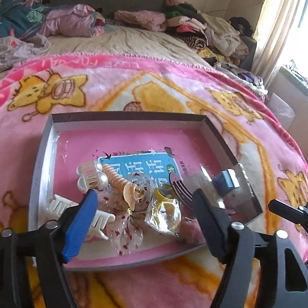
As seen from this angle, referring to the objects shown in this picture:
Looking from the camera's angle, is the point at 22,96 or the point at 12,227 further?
the point at 22,96

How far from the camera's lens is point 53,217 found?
14.3 cm

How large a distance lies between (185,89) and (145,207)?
0.409 m

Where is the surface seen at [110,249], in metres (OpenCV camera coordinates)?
(-0.048, 0.110, 0.165)

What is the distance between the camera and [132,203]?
7.16 inches

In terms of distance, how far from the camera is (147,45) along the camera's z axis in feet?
2.659

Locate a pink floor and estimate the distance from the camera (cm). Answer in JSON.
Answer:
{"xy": [76, 147], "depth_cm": 24.6}

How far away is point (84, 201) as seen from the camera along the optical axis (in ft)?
0.310

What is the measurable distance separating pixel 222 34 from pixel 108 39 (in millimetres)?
1171

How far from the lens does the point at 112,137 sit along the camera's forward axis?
0.914ft

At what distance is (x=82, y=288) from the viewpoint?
127 millimetres

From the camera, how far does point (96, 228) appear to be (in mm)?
142

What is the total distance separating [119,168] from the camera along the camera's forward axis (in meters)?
0.241

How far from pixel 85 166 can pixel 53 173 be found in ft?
0.200

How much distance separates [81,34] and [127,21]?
0.683 m

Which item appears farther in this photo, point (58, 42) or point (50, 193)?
point (58, 42)

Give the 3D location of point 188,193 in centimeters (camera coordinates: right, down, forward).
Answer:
(4.7, 5.4, 22.2)

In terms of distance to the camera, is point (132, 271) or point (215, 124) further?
point (215, 124)
